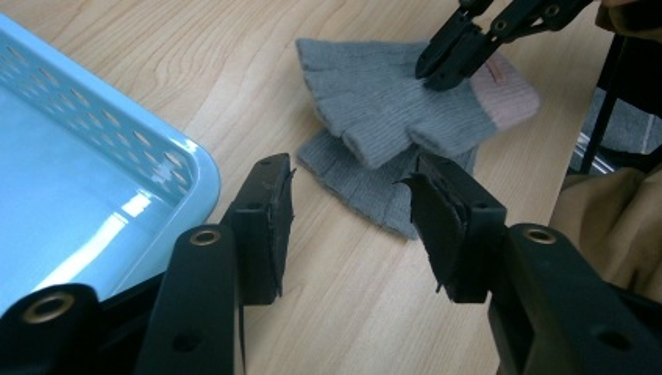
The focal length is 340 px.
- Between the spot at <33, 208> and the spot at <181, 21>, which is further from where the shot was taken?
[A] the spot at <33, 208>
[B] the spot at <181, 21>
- B
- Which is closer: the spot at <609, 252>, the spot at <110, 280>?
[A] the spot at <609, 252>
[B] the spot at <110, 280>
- B
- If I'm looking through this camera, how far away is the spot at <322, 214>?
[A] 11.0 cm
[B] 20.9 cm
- B
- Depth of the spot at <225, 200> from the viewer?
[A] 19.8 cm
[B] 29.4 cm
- A
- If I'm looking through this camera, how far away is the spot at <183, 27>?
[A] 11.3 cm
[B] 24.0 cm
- B
